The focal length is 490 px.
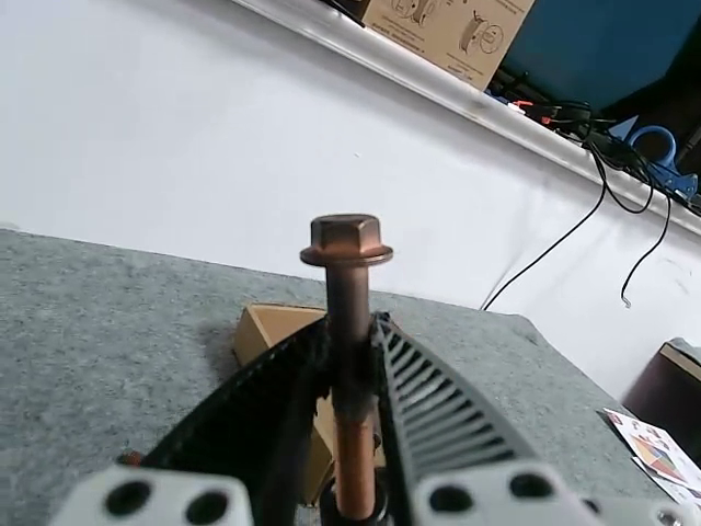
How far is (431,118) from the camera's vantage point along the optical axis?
1.798 ft

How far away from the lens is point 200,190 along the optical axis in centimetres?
47.0

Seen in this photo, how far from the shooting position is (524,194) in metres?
0.674

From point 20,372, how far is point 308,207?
313 mm

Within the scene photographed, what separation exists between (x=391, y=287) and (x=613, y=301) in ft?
1.621

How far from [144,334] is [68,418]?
98 millimetres

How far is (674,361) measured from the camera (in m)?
1.043

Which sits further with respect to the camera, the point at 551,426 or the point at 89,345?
the point at 551,426

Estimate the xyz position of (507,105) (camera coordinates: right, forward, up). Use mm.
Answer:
(182, 572, 185)

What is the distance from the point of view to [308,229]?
54.8cm

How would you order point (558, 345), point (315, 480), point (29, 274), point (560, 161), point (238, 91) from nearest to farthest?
1. point (315, 480)
2. point (29, 274)
3. point (238, 91)
4. point (560, 161)
5. point (558, 345)

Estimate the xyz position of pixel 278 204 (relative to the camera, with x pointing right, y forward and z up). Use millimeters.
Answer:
(-75, 516, 64)

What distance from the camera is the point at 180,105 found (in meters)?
0.425

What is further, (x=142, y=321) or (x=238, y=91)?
(x=238, y=91)

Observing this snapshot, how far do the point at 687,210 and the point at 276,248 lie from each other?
713 millimetres

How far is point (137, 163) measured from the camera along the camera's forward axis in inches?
17.04

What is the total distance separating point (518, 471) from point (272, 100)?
43.3 cm

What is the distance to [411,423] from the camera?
9.5 cm

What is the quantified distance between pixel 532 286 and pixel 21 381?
2.261 ft

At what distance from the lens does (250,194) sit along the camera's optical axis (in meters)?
0.495

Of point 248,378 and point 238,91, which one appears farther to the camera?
point 238,91

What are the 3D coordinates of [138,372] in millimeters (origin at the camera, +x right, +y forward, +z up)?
(-140, 328, -70)

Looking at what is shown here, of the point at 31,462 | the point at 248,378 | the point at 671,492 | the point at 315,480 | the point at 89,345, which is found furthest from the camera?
the point at 671,492
